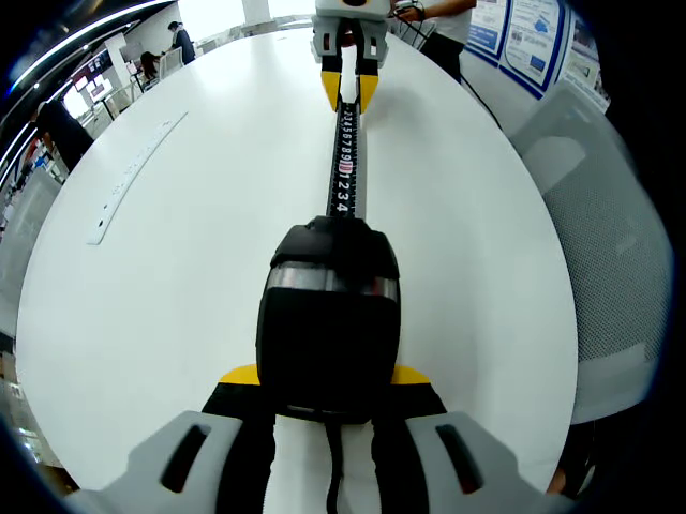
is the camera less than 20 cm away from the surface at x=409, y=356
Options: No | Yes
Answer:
Yes
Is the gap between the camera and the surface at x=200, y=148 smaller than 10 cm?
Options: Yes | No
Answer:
No
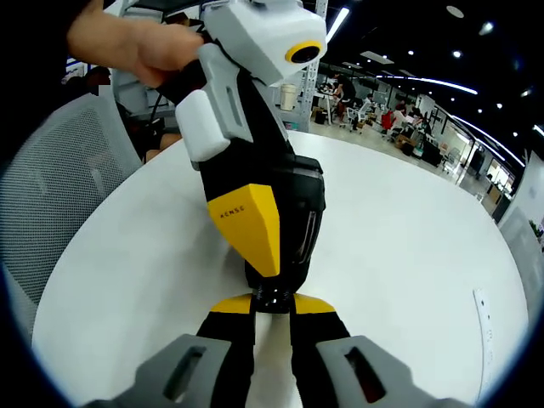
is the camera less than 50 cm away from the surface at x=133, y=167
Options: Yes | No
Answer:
Yes
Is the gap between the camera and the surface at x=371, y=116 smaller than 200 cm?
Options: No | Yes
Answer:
No
